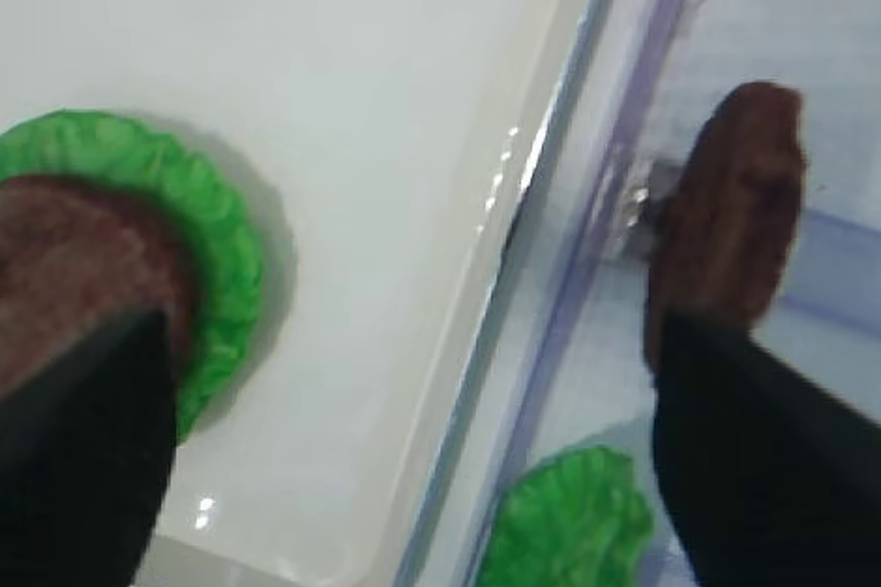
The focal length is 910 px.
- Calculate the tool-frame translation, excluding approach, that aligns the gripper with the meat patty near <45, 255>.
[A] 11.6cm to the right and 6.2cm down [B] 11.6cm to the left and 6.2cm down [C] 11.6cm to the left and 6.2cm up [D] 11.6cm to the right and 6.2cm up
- B
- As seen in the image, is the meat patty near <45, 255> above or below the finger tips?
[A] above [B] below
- A
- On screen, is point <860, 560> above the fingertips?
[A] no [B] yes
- A
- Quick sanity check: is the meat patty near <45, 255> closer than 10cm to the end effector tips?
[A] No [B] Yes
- A
